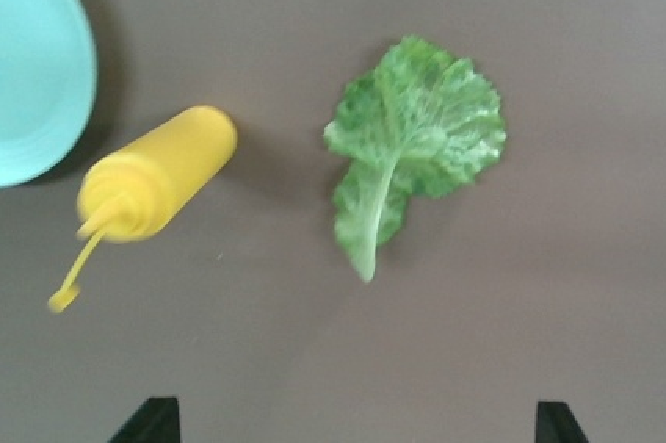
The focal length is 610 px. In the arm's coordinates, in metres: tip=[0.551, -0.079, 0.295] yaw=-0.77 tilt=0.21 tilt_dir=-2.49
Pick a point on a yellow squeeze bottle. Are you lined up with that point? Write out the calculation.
Yellow squeeze bottle: at (137, 188)
Spot straight below the gripper: (395, 155)
Gap right in the picture ≈ -0.128 m
Gap up in the picture ≈ 0.016 m (measured parallel to the ground, though from here the point appears below the landing spot)
Picture right, in the arm's axes = (cos(yaw), sin(yaw)) = (cos(-0.77), sin(-0.77)) = (0.718, -0.696)
Picture up, in the arm's axes = (-sin(yaw), cos(yaw)) = (0.696, 0.718)
Move = gap right × picture right + gap up × picture up = -0.128 × (0.718, -0.696) + 0.016 × (0.696, 0.718) = (-0.081, 0.101) m
Target = tip + move = (0.551, -0.079) + (-0.081, 0.101) = (0.470, 0.022) m
Distance to move = √((-0.081)² + 0.101²) = 0.129 m
Lined up (within 0.02 m)? 0.129 ≥ 0.02, so no
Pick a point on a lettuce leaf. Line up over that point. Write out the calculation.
Lettuce leaf: at (419, 122)
Spot straight below the gripper: (395, 155)
Gap right in the picture ≈ 0.017 m
Gap up in the picture ≈ 0.023 m
Picture right, in the arm's axes = (cos(yaw), sin(yaw)) = (cos(-0.77), sin(-0.77)) = (0.718, -0.696)
Picture up, in the arm's axes = (-sin(yaw), cos(yaw)) = (0.696, 0.718)
Move = gap right × picture right + gap up × picture up = 0.017 × (0.718, -0.696) + 0.023 × (0.696, 0.718) = (0.028, 0.005) m
Target = tip + move = (0.551, -0.079) + (0.028, 0.005) = (0.579, -0.074) m
Distance to move = √(0.028² + 0.005²) = 0.028 m
Already lined up (within 0.02 m)? 0.028 ≥ 0.02, so no
